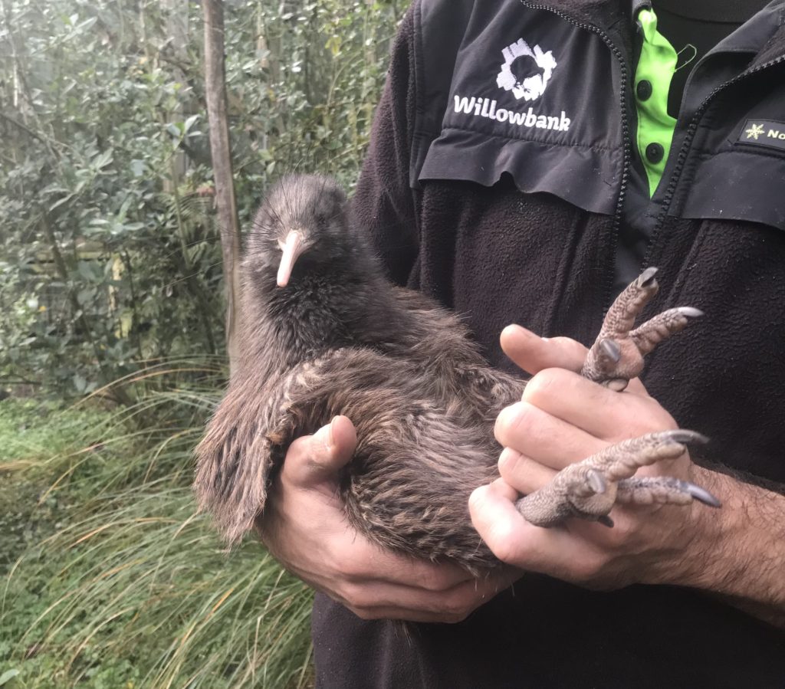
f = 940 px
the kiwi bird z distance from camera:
569 millimeters
